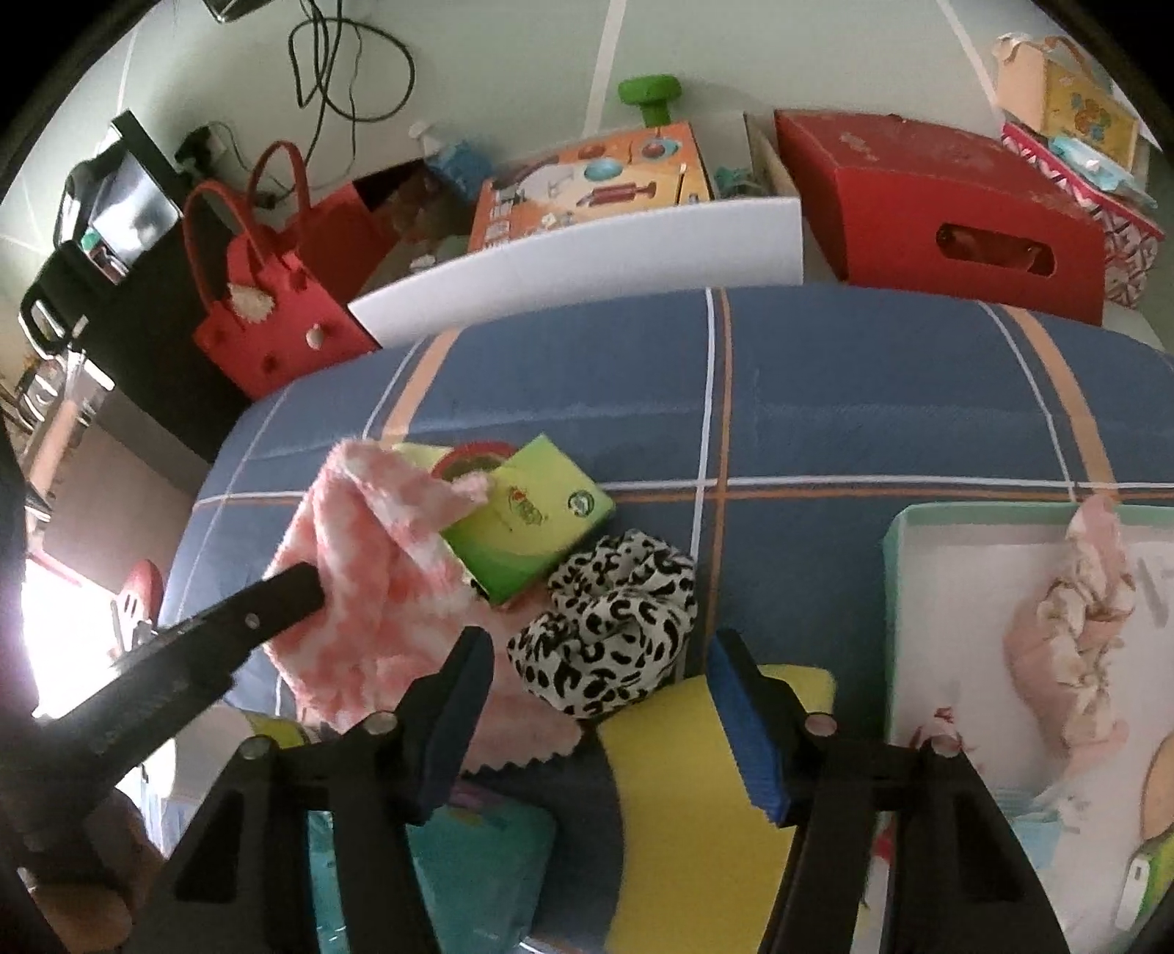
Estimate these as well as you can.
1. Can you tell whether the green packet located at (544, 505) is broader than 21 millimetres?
yes
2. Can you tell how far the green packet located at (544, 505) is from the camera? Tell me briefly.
In camera coordinates, the green packet located at (544, 505) has a depth of 0.184 metres.
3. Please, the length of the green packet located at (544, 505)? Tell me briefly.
End to end, the green packet located at (544, 505) spans about 0.062 metres.
